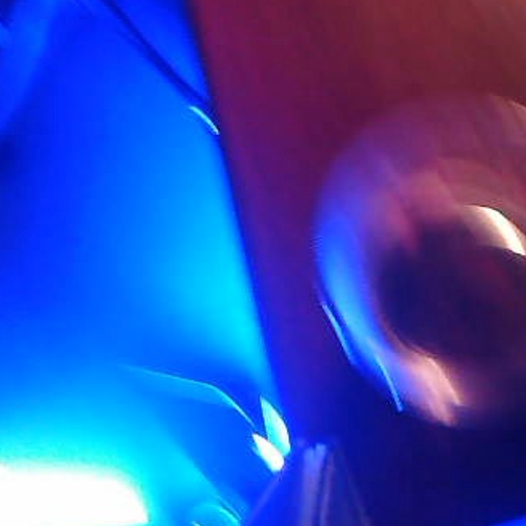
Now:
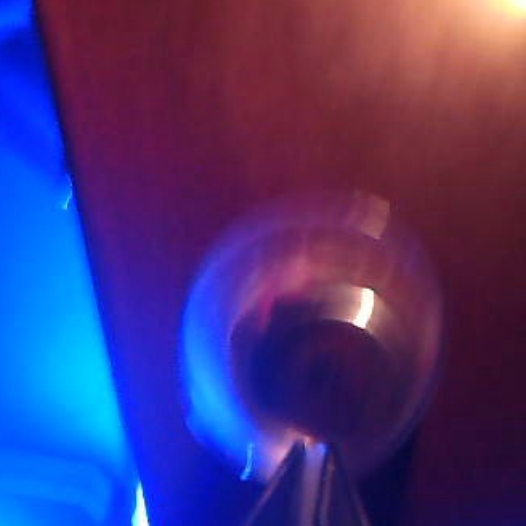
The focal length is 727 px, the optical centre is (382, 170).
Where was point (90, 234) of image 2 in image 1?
[232, 147]
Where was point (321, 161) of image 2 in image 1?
[460, 73]
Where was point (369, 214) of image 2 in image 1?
[511, 128]
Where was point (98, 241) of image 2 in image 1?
[240, 153]
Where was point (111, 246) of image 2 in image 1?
[252, 158]
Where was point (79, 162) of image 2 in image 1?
[220, 77]
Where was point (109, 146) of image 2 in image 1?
[248, 61]
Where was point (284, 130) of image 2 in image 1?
[421, 42]
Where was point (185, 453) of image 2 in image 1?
[327, 359]
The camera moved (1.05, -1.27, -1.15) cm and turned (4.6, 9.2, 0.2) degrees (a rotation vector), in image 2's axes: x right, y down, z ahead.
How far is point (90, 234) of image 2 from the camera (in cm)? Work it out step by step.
In image 1: (232, 147)
Lens distortion: small
Corrected for the turn = (232, 147) rotated by (-4.6, -9.2, -0.2) degrees = (105, 207)
Disparity in y = 207 - 234 = -27 px
Pixels from centre = 207 - 170 = 37 px
Depth = (focal length * move down - pixels from centre * move ahead) / disparity = (727 * (-1.27) - 37 * (-1.15)) / (-27) = (-923.29 - (-42.55)) / (-27) = -880.74 / (-27) = 32.6 cm
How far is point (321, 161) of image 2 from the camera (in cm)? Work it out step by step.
In image 1: (460, 73)
Lens distortion: small
Corrected for the turn = (460, 73) rotated by (-4.6, -9.2, -0.2) degrees = (342, 132)
Disparity in y = 132 - 161 = -29 px
Pixels from centre = 132 - 170 = -38 px
Depth = (focal length * move down - pixels from centre * move ahead) / disparity = (727 * (-1.27) - (-38) * (-1.15)) / (-29) = (-923.29 - 43.7) / (-29) = -966.99 / (-29) = 33.3 cm
